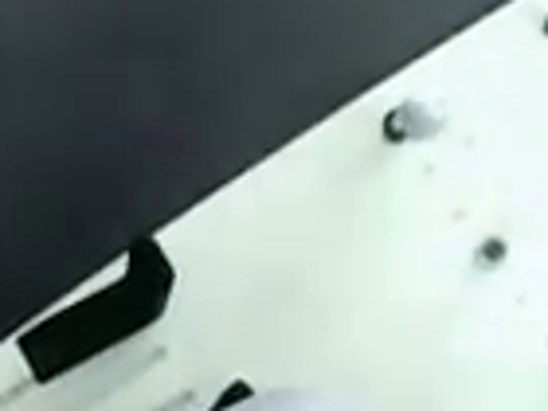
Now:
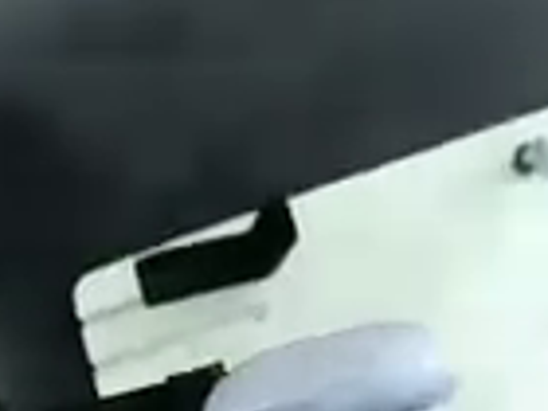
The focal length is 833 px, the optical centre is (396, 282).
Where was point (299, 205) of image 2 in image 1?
[168, 237]
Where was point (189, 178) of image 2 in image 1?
[58, 232]
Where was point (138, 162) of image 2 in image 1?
[3, 228]
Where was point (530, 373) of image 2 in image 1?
[457, 349]
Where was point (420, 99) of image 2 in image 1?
[275, 90]
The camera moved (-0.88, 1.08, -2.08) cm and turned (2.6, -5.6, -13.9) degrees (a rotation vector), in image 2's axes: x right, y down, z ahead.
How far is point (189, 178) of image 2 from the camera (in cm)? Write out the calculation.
In image 1: (58, 232)
Lens distortion: too large to triangulate
Estimated depth: about 35.5 cm
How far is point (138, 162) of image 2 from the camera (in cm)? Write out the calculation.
In image 1: (3, 228)
Lens distortion: too large to triangulate
Estimated depth: about 35.8 cm
